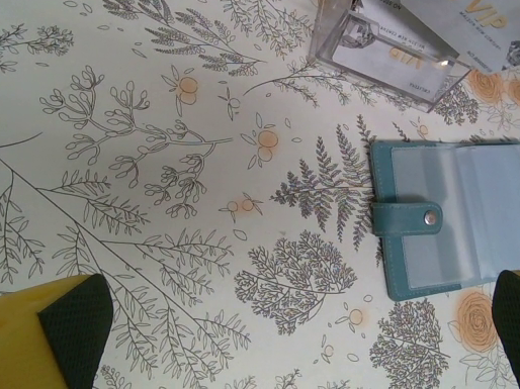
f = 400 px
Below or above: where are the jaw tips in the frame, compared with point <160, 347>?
Above.
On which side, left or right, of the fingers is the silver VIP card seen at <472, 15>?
right
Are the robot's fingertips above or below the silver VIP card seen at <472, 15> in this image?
Below.
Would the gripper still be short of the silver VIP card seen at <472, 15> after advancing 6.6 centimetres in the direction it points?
Yes.
